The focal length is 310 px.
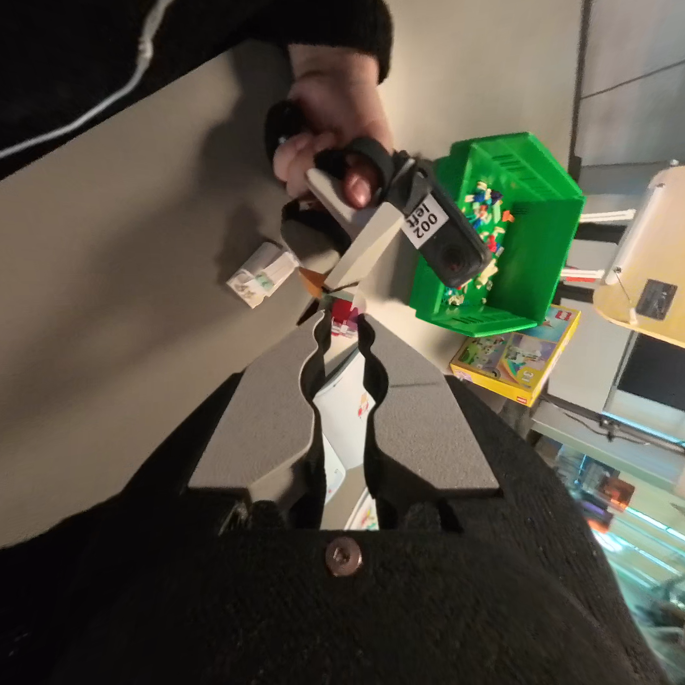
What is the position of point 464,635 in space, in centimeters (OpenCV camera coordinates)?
(1.7, 4.0, 4.2)

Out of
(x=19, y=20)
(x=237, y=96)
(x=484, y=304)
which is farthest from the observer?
(x=484, y=304)

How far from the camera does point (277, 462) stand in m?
0.07

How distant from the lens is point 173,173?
20.5 centimetres

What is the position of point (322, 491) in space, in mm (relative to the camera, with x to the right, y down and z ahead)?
(-26, 197, 406)

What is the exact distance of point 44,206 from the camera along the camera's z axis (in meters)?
0.17

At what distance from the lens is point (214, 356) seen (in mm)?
263

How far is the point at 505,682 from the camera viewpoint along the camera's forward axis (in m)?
0.04

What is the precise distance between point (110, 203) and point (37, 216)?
36mm

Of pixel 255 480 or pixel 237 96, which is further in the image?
pixel 237 96

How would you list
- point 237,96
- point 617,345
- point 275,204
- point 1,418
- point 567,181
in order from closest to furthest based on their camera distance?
point 1,418, point 237,96, point 275,204, point 567,181, point 617,345

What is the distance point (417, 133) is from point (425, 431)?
14.61 inches

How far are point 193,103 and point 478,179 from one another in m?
0.38

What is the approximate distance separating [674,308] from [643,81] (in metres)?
2.58

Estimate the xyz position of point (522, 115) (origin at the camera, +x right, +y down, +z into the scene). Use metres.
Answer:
(0.280, -0.352, 0.476)

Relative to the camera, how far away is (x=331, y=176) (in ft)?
0.58

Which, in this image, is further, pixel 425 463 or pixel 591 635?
pixel 425 463

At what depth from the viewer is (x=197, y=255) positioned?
23.0 centimetres

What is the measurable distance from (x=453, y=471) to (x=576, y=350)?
4.80 metres

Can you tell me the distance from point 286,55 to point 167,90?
0.344ft

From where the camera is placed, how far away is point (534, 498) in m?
0.06

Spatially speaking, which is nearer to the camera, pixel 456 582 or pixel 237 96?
pixel 456 582

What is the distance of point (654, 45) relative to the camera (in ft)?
5.97
